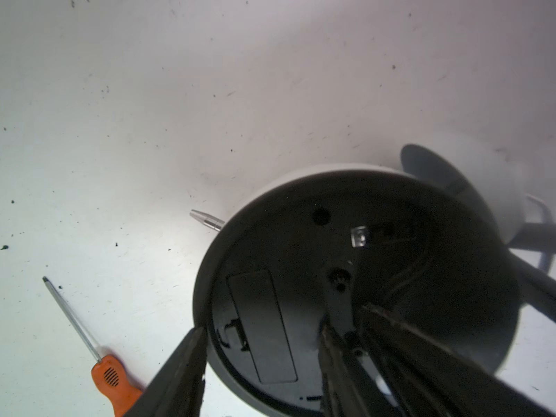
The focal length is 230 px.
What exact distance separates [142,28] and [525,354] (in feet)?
0.91

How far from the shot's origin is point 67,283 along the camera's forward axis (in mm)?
157

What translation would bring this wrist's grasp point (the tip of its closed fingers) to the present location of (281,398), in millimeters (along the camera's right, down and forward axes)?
(7, 34, 15)

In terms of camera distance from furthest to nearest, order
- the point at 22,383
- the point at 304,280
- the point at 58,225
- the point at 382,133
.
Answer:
the point at 22,383 > the point at 58,225 > the point at 382,133 > the point at 304,280

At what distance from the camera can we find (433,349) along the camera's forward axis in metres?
0.07

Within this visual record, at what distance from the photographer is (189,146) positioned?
0.394 feet

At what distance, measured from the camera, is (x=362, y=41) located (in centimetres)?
10.1

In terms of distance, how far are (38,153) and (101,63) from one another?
0.07 metres

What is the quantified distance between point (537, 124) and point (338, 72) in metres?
0.09

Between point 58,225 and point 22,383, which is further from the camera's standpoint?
point 22,383

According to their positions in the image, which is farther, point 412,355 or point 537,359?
point 537,359

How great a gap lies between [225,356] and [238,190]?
0.07 meters

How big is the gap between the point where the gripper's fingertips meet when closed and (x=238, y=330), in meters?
0.01

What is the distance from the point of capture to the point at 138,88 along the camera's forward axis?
111 mm

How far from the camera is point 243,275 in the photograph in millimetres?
95

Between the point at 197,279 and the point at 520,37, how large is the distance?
16.0 centimetres

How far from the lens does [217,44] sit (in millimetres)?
104

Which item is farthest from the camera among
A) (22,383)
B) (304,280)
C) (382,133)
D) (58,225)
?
(22,383)

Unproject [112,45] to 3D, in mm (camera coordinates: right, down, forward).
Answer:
(-79, -73, 105)

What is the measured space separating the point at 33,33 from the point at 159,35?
0.06 meters

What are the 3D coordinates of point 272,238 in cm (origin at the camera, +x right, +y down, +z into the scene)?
(-0.2, 1.1, 8.9)

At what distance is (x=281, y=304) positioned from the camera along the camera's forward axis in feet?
0.32

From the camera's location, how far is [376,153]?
0.12 meters

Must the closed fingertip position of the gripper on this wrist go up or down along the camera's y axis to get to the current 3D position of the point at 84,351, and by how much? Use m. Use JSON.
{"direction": "down", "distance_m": 0.060}

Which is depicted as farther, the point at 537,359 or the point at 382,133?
the point at 537,359

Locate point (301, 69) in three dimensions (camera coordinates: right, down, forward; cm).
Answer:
(1.0, -5.9, 10.6)

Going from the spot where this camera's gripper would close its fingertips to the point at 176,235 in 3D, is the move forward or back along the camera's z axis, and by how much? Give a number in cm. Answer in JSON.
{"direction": "forward", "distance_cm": 4.3}
